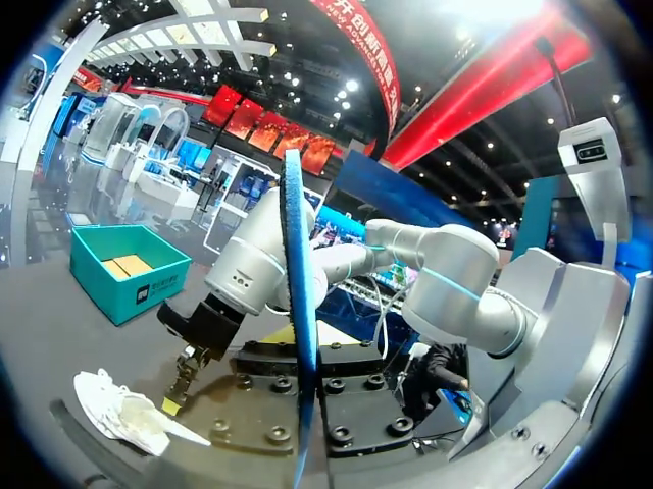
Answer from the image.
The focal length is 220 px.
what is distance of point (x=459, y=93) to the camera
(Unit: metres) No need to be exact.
Approx. 2.40 metres
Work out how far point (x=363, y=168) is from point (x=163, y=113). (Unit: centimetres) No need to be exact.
Approx. 498 centimetres
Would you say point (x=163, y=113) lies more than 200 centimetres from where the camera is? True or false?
True
